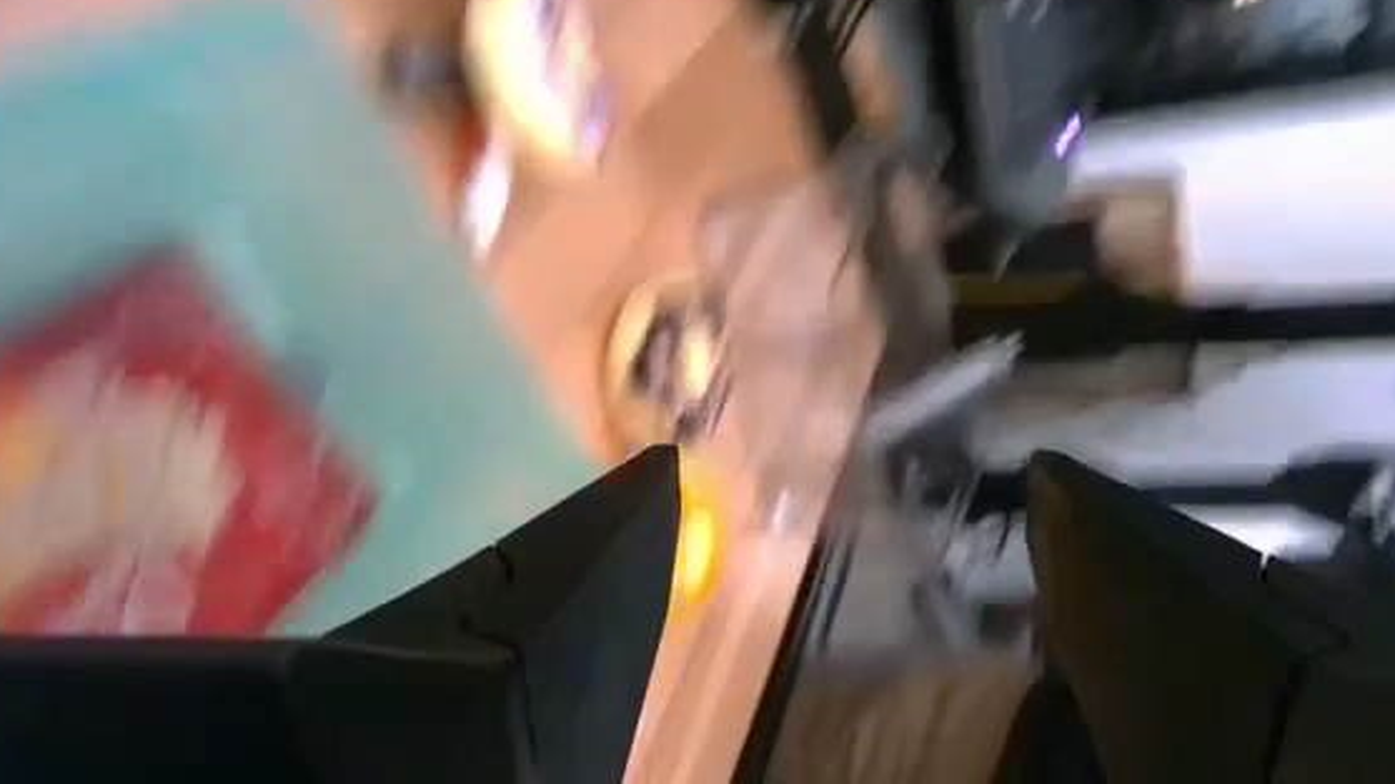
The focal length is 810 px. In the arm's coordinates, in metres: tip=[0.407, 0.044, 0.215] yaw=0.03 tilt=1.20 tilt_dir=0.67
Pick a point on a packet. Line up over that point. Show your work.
Packet: at (141, 472)
Going straight down, the gripper lands at: (57, 508)
Offset right in the image ~ 0.016 m
Offset up in the image ~ 0.011 m
Image right, in the arm's axes = (cos(yaw), sin(yaw)) = (cos(0.03), sin(0.03)) = (1.000, 0.030)
Image up, in the arm's axes = (-sin(yaw), cos(yaw)) = (-0.030, 1.000)
Move = offset right * image right + offset up * image up = 0.016 * (1.000, 0.030) + 0.011 * (-0.030, 1.000) = (0.016, 0.011) m
New position = tip + move = (0.407, 0.044) + (0.016, 0.011) = (0.423, 0.055) m
Length of the move = sqrt(0.016**2 + 0.011**2) = 0.019 m
Already lined up (within 0.02 m)? 0.019 < 0.02, so yes
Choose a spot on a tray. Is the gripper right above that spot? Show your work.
Tray: at (141, 161)
Going straight down, the gripper lands at: (57, 508)
Offset right in the image ~ 0.003 m
Offset up in the image ~ 0.096 m
Image right, in the arm's axes = (cos(yaw), sin(yaw)) = (cos(0.03), sin(0.03)) = (1.000, 0.030)
Image up, in the arm's axes = (-sin(yaw), cos(yaw)) = (-0.030, 1.000)
Move = offset right * image right + offset up * image up = 0.003 * (1.000, 0.030) + 0.096 * (-0.030, 1.000) = (0.000, 0.096) m
New position = tip + move = (0.407, 0.044) + (0.000, 0.096) = (0.407, 0.140) m
Length of the move = sqrt(0.000**2 + 0.096**2) = 0.096 m
Lined up (within 0.02 m)? 0.096 >= 0.02, so no
